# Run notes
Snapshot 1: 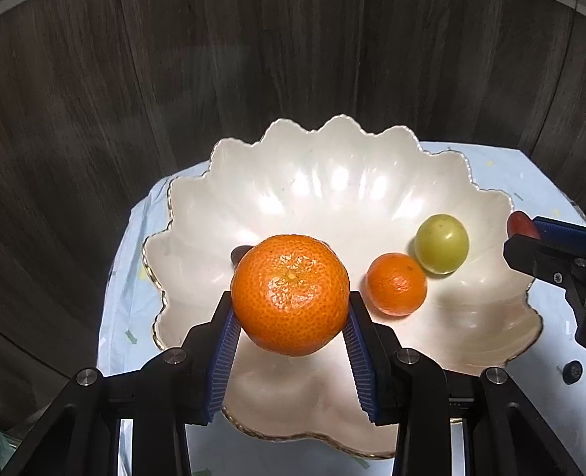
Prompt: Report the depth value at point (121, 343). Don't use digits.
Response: twenty centimetres

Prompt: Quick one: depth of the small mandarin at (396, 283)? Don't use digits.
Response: twenty centimetres

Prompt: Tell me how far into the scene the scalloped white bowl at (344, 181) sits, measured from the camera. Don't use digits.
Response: twenty-nine centimetres

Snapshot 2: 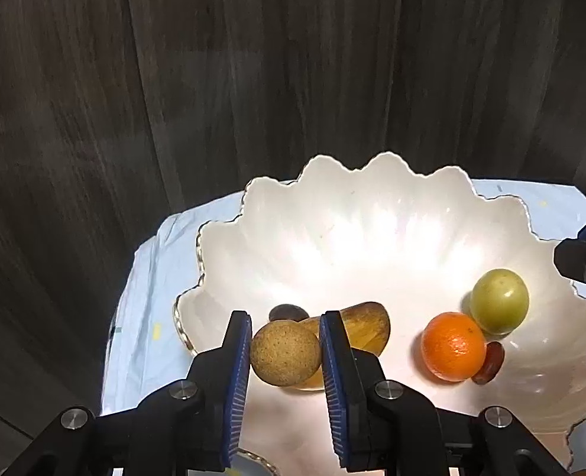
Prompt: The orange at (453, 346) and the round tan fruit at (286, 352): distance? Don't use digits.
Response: fourteen centimetres

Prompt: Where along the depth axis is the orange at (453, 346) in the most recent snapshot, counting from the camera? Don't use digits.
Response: twenty centimetres

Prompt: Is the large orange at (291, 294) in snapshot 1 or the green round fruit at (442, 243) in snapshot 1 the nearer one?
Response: the large orange

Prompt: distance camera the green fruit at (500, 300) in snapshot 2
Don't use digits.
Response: twenty-two centimetres

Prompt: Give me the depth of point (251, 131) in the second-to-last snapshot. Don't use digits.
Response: forty-eight centimetres

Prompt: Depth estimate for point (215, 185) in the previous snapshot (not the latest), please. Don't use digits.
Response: twenty-five centimetres

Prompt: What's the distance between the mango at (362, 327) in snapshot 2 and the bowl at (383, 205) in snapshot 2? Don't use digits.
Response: fourteen centimetres

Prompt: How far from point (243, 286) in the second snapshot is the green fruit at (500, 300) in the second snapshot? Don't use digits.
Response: eighteen centimetres

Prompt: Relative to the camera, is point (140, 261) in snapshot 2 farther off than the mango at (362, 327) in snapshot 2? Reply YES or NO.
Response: YES

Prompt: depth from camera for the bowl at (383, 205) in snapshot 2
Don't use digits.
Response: thirty-one centimetres

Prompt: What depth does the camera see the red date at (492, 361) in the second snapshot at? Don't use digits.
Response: twenty-one centimetres

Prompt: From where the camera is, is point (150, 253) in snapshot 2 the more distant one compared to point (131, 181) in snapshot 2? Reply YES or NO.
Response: NO

